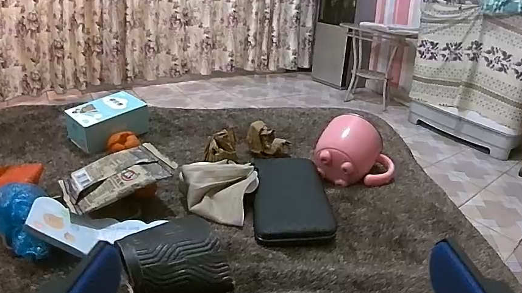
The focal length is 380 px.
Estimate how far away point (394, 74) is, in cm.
281.7
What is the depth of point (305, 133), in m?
0.592
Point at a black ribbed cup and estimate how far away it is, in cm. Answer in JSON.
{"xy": [175, 271], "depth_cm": 24.7}
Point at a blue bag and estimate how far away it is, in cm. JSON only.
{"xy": [16, 219], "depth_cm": 27.7}
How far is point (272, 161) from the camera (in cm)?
47.4
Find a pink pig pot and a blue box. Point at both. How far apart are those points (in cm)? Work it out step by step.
Pink pig pot: at (349, 152), depth ≈ 44.8 cm
Blue box: at (108, 119), depth ≈ 48.8 cm
Difference in the image plane ≈ 32.3 cm
Depth difference = 48.8 - 44.8 = 4.0 cm
Distance = √(difference in the image plane² + depth difference²) = √(32.3² + 4.0²) = 32.5 cm
